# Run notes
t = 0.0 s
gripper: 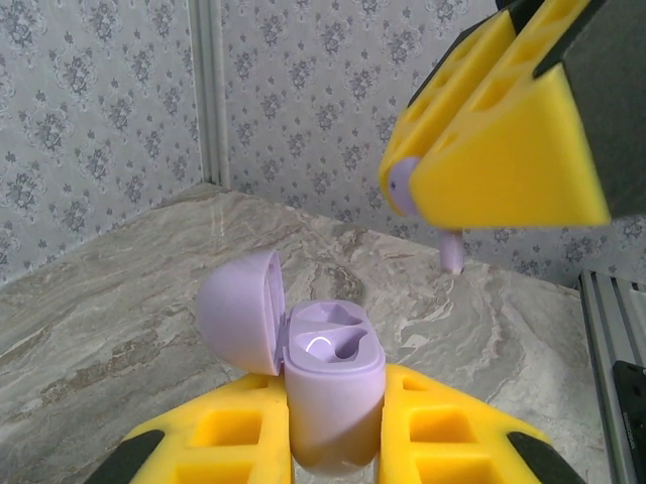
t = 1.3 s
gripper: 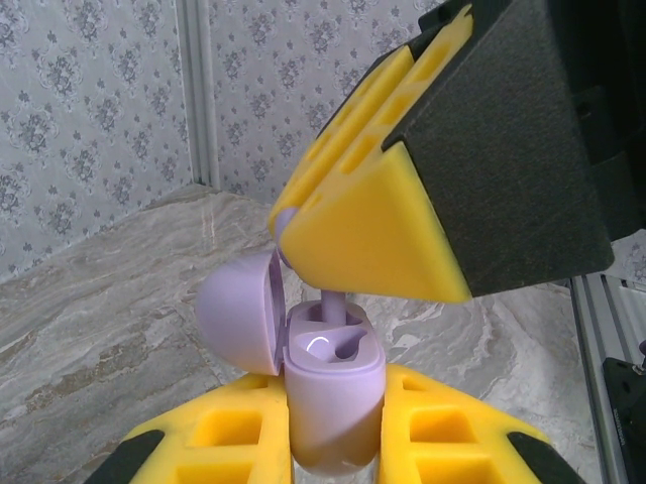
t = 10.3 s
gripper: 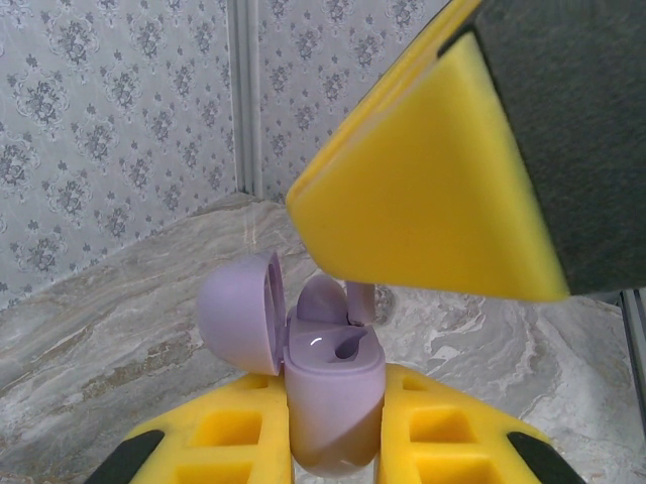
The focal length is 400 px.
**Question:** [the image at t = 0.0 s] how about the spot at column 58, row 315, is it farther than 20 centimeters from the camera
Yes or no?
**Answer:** Yes

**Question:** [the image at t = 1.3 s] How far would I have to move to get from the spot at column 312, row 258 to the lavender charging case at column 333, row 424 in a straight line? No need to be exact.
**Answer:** A straight line from the spot at column 312, row 258 to the lavender charging case at column 333, row 424 would be 3 centimeters long.

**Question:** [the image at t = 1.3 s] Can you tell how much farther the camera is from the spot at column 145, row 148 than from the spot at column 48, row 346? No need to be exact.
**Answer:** Depth-wise, the spot at column 145, row 148 exceeds the spot at column 48, row 346 by 29 centimeters.

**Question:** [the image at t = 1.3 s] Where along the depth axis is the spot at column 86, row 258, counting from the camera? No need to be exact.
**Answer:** The camera sees the spot at column 86, row 258 at a depth of 57 centimeters.

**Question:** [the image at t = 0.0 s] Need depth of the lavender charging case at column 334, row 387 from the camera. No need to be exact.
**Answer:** The camera's distance to the lavender charging case at column 334, row 387 comes out to 7 centimeters.

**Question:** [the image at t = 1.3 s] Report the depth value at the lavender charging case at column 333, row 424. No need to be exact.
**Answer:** The lavender charging case at column 333, row 424 appears at a camera distance of 7 centimeters.

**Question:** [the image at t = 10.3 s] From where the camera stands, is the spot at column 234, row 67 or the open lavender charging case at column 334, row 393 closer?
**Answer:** Of the open lavender charging case at column 334, row 393 and the spot at column 234, row 67, the one nearer the lens is the open lavender charging case at column 334, row 393.

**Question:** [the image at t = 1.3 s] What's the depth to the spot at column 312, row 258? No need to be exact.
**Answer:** The spot at column 312, row 258 sits 7 centimeters from the camera.

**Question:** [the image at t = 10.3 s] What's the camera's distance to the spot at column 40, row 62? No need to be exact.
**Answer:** The camera is separated from the spot at column 40, row 62 by 48 centimeters.

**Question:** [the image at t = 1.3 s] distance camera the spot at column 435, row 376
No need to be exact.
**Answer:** The camera is separated from the spot at column 435, row 376 by 44 centimeters.

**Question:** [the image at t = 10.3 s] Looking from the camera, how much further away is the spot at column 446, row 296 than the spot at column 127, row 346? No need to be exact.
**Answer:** The distance from the camera to the spot at column 446, row 296 exceeds that to the spot at column 127, row 346 by 12 centimeters.

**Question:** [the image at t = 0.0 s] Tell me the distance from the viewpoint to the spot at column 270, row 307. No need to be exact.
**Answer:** The distance from the camera to the spot at column 270, row 307 is 7 centimeters.

